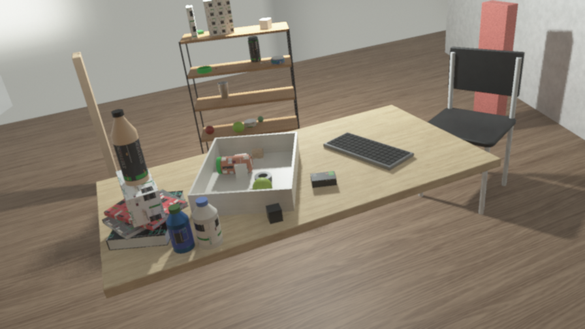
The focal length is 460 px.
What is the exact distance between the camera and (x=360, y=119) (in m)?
1.881

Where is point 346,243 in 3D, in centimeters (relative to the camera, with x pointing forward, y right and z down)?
(258.4, 30.1, 44.0)

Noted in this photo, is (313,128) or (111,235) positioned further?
(313,128)

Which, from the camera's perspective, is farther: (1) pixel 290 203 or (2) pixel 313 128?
(2) pixel 313 128

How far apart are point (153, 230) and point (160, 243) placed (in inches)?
1.63

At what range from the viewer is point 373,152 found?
5.149 ft

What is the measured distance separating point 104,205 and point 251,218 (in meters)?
0.509

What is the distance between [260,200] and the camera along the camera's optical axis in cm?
131.7

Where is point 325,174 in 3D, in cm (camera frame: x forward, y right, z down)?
(144.9, 10.3, 3.2)

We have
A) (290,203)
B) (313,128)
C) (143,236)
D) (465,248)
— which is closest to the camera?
(143,236)

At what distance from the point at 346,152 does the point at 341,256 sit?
1036 millimetres

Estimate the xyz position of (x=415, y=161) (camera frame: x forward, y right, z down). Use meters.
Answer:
(1.517, 0.404, -0.010)

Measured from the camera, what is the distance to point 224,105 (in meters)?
2.899

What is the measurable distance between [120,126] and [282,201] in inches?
18.81

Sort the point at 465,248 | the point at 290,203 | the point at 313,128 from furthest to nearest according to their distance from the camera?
the point at 465,248
the point at 313,128
the point at 290,203

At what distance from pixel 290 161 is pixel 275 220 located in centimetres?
36.6

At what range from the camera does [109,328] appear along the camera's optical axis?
2.195 m

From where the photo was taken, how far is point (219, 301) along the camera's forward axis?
2275mm

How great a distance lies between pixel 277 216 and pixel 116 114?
0.498 m

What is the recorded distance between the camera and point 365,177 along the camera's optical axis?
1456mm

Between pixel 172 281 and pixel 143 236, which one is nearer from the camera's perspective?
pixel 143 236

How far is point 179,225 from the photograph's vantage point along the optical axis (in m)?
1.166

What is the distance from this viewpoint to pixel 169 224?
1.168 metres
